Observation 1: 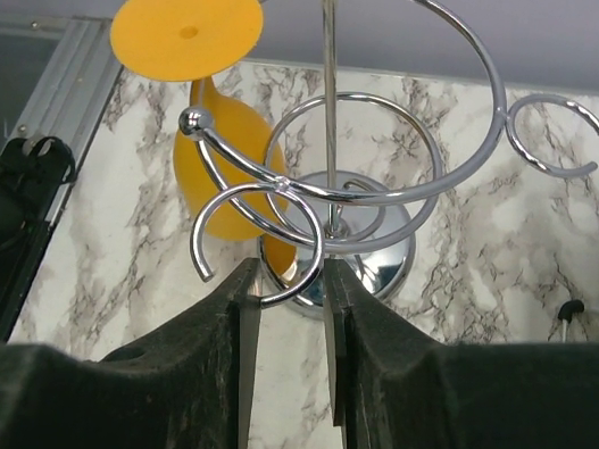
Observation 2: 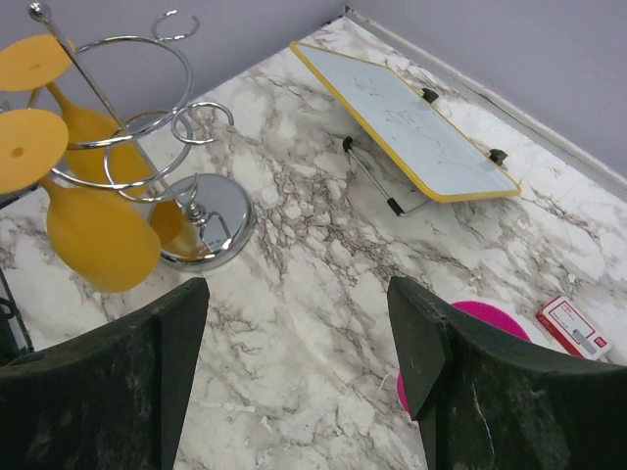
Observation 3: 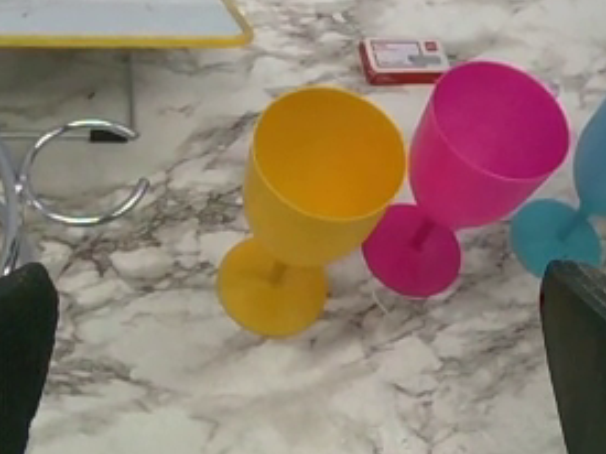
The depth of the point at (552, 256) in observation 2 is 47.7 cm.
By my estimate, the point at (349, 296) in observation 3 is 59.5 cm from the camera.
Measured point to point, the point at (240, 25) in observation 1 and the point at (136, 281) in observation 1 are 28.1 cm apart.
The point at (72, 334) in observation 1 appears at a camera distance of 40.3 cm.
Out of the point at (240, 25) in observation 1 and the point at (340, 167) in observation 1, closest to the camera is the point at (240, 25) in observation 1.
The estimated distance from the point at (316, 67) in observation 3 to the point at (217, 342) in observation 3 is 24.9 cm.
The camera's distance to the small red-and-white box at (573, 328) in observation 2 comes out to 41.9 cm.
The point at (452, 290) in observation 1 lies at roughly 40.4 cm from the camera.
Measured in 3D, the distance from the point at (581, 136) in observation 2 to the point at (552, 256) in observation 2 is 20.0 cm.
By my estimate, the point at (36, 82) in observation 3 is 62.6 cm from the camera.
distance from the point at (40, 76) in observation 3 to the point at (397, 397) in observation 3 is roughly 34.1 cm
